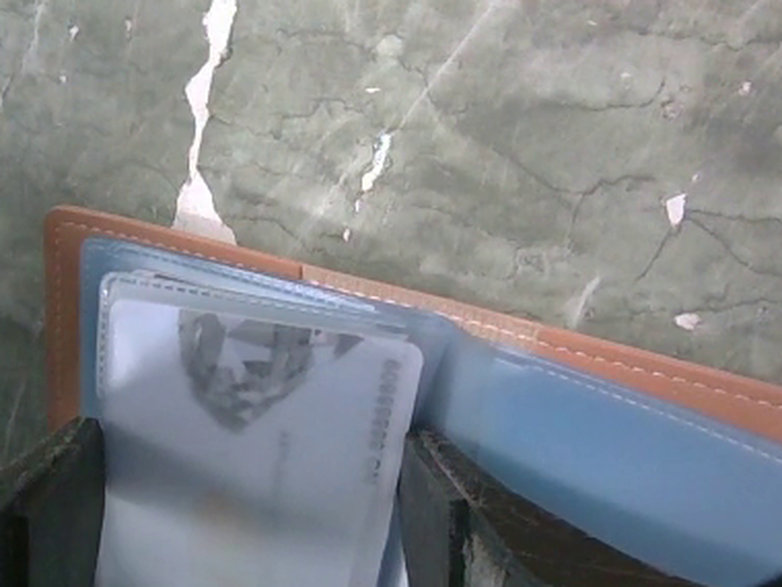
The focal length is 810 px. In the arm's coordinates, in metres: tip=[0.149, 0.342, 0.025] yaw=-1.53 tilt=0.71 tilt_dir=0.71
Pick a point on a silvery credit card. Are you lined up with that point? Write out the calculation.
Silvery credit card: at (258, 423)
Where the gripper would land if it went straight down: (272, 431)
Error right in the image ≈ 0.000 m
Error up in the image ≈ 0.004 m
Image right, in the arm's axes = (cos(yaw), sin(yaw)) = (cos(-1.53), sin(-1.53)) = (0.041, -0.999)
Image up, in the arm's axes = (-sin(yaw), cos(yaw)) = (0.999, 0.041)
Move = error right · image right + error up · image up = 0.000 · (0.041, -0.999) + 0.004 · (0.999, 0.041) = (0.004, 0.000) m
Goal = tip + move = (0.149, 0.342) + (0.004, 0.000) = (0.153, 0.342) m
Distance to move = √(0.004² + 0.000²) = 0.004 m
Lined up (within 0.02 m)? 0.004 < 0.02, so yes
